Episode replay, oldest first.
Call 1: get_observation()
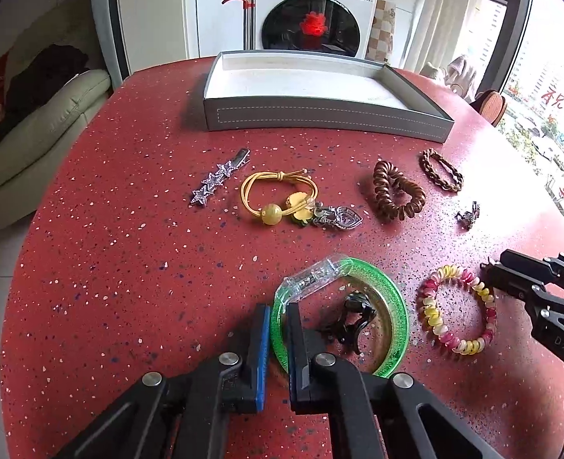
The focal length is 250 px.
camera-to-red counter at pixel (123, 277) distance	134 millimeters
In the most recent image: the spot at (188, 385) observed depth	66 millimeters
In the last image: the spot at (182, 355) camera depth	111 millimeters
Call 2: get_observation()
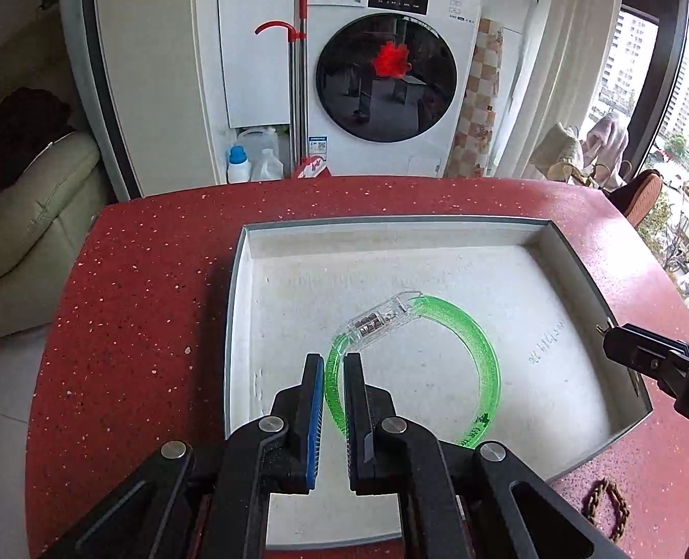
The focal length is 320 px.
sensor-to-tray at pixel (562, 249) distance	255 millimeters
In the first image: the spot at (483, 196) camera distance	212 millimeters
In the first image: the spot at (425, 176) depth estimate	214 millimeters
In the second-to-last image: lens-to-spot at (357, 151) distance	222 millimeters
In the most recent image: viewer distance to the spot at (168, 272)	242 millimeters
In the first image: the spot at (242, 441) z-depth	87 millimeters
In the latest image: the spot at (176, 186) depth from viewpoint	822 millimeters
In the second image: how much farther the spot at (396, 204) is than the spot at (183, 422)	155 millimeters
